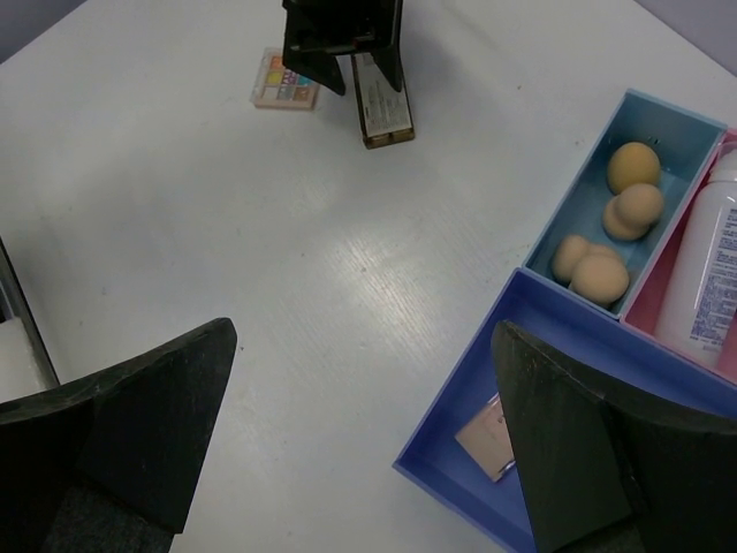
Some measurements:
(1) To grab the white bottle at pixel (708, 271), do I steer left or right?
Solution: Pretty sure it's right.
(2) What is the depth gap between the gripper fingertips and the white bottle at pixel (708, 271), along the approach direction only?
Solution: 12.0 centimetres ahead.
